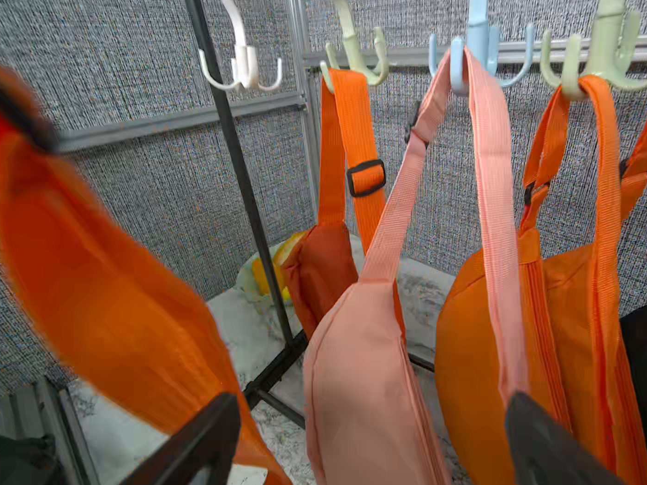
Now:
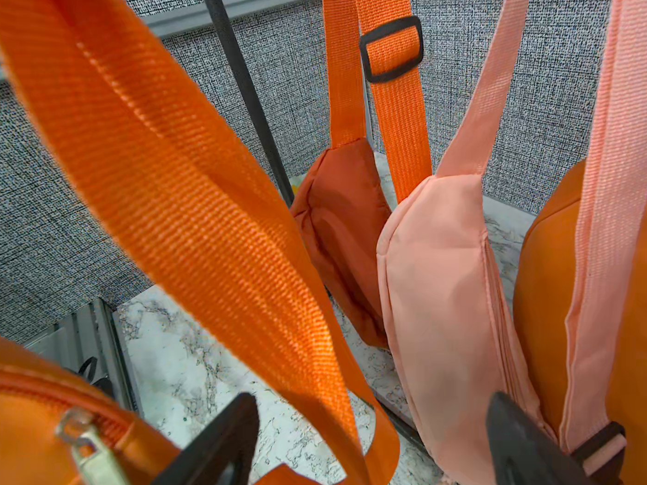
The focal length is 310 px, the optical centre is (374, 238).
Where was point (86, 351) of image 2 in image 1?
[28, 432]
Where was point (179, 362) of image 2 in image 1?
[143, 435]
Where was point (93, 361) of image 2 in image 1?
[39, 443]
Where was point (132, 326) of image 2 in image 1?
[86, 402]
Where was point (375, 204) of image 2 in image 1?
[346, 273]
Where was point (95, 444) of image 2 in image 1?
moved
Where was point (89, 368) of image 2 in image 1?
[35, 451]
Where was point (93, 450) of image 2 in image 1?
moved
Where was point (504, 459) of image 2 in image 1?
on the gripper
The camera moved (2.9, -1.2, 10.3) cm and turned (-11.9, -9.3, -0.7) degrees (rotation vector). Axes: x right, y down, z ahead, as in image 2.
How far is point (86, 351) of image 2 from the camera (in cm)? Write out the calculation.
In image 1: (28, 432)
Lens distortion: small, but non-square pixels can throw off triangulation
Estimated depth ≈ 54.8 cm
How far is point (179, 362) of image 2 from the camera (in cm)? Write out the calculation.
In image 1: (143, 435)
Lens distortion: small, but non-square pixels can throw off triangulation
Estimated depth ≈ 50.7 cm
